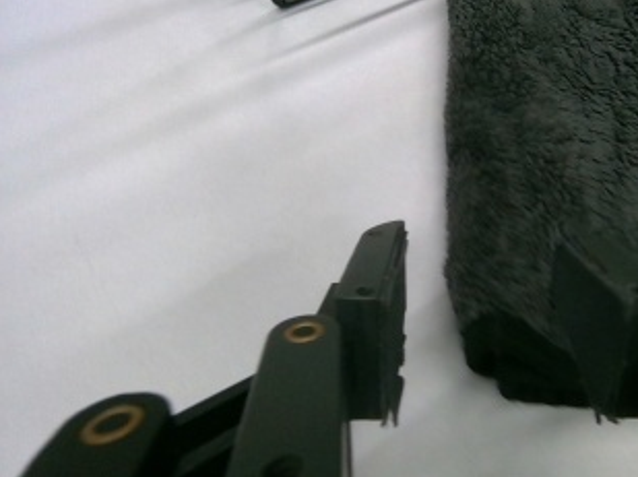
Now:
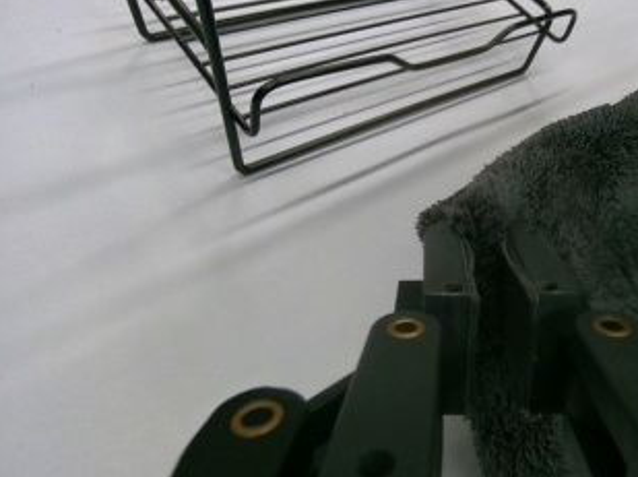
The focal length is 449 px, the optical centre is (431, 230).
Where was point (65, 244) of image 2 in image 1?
[124, 69]
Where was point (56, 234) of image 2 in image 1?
[116, 61]
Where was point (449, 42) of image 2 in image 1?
out of view
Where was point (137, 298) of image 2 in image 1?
[189, 113]
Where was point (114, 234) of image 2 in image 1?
[166, 61]
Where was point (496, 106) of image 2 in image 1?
out of view
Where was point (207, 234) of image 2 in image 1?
[249, 61]
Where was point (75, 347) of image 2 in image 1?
[139, 151]
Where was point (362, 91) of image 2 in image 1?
out of view
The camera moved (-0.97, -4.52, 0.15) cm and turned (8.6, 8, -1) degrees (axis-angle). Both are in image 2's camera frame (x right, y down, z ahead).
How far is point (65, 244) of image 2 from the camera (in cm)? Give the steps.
In image 1: (124, 69)
Lens distortion: small
Without the rotation = (124, 69) rotated by (-8.6, -8, 1) degrees = (42, 122)
Shift in y = 122 - 244 = -122 px
Pixels from centre = 122 - 230 = -108 px
Depth = (focal length * move down - pixels from centre * move ahead) / shift = (449 * (-4.52) - (-108) * 0.15) / (-122) = (-2029.48 - (-16.2)) / (-122) = -2013.28 / (-122) = 16.5 cm
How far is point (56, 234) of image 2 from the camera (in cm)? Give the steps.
In image 1: (116, 61)
Lens distortion: small
Without the rotation = (116, 61) rotated by (-8.6, -8, 1) degrees = (33, 113)
Shift in y = 113 - 234 = -121 px
Pixels from centre = 113 - 230 = -117 px
Depth = (focal length * move down - pixels from centre * move ahead) / shift = (449 * (-4.52) - (-117) * 0.15) / (-121) = (-2029.48 - (-17.55)) / (-121) = -2011.93 / (-121) = 16.6 cm
